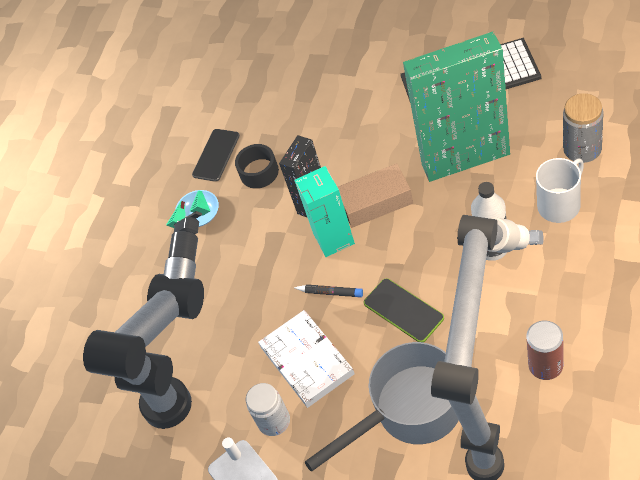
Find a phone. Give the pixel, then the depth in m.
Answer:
(215, 155), 2.509 m

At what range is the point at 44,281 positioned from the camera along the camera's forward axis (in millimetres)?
2410

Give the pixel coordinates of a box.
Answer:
(459, 105)

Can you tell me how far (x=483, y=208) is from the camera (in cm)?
208.9

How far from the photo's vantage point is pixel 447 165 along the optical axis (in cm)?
232.9

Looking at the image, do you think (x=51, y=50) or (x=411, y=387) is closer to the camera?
(x=411, y=387)

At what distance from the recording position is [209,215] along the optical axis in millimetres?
2419

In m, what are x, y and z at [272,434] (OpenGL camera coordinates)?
(-0.092, -0.376, -2.080)

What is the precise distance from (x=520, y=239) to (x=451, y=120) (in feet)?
1.240

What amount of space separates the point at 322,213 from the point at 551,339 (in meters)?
0.527

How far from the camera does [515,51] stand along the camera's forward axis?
249.9cm

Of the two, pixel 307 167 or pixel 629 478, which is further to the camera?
pixel 307 167

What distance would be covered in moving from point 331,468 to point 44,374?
66.6 cm

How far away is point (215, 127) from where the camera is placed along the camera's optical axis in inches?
101.13

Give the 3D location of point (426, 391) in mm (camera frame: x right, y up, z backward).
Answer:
(206, -293, -2079)

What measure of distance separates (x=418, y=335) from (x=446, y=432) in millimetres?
217

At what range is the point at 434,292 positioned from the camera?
220.3 cm

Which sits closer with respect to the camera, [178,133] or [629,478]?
[629,478]

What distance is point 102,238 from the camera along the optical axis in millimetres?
2446
